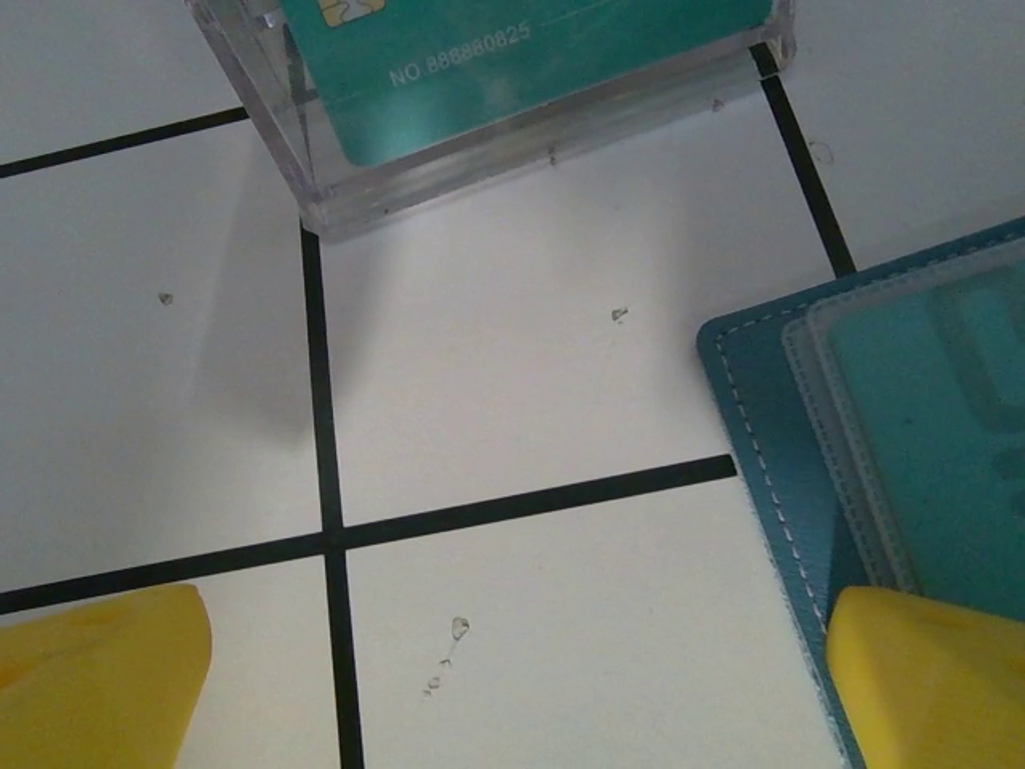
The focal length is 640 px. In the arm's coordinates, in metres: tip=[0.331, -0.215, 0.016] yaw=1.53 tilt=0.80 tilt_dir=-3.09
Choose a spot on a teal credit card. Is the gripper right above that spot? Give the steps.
Teal credit card: at (410, 72)
Going straight down, the gripper lands at: (524, 617)
Error right in the image ≈ -0.019 m
Error up in the image ≈ 0.094 m
Image right, in the arm's axes = (cos(yaw), sin(yaw)) = (cos(1.53), sin(1.53)) = (0.041, 0.999)
Image up, in the arm's axes = (-sin(yaw), cos(yaw)) = (-0.999, 0.041)
Move = error right × image right + error up × image up = -0.019 × (0.041, 0.999) + 0.094 × (-0.999, 0.041) = (-0.095, -0.015) m
Goal = tip + move = (0.331, -0.215) + (-0.095, -0.015) = (0.236, -0.230) m
Length of the move = √((-0.095)² + (-0.015)²) = 0.096 m
Lined up (within 0.02 m)? 0.096 ≥ 0.02, so no
